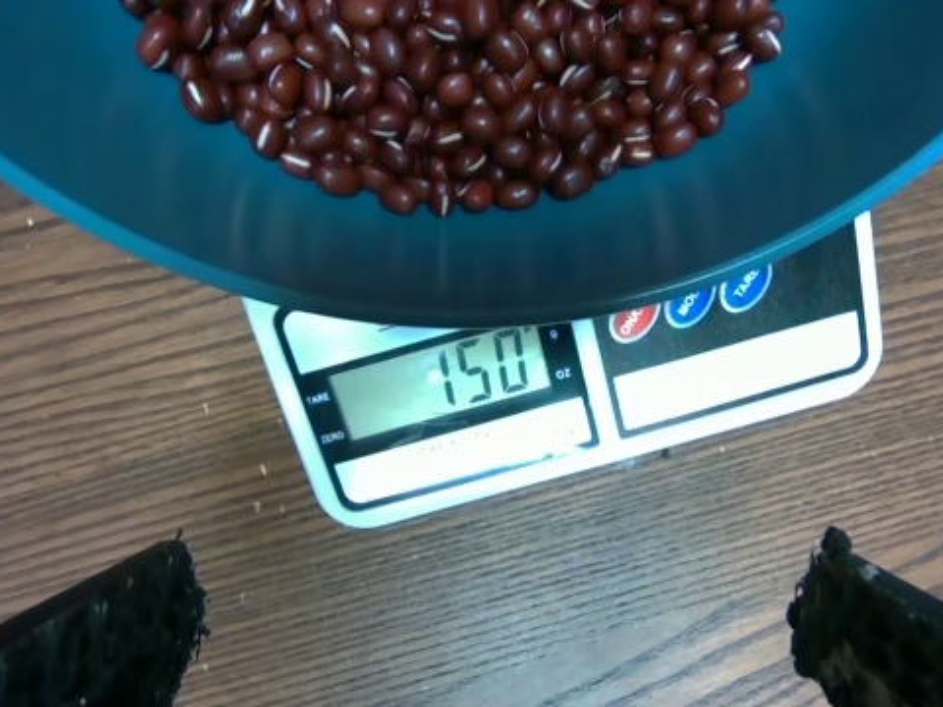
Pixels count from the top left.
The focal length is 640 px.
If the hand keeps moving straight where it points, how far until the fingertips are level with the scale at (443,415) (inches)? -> 2.7 in
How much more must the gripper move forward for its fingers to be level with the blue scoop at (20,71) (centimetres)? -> 1.9 cm
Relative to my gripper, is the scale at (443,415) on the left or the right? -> left
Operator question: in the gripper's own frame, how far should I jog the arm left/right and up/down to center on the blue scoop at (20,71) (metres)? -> left: 0.063 m, up: 0.069 m
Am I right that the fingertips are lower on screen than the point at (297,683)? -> no
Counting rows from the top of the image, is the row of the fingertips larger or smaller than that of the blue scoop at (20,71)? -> larger
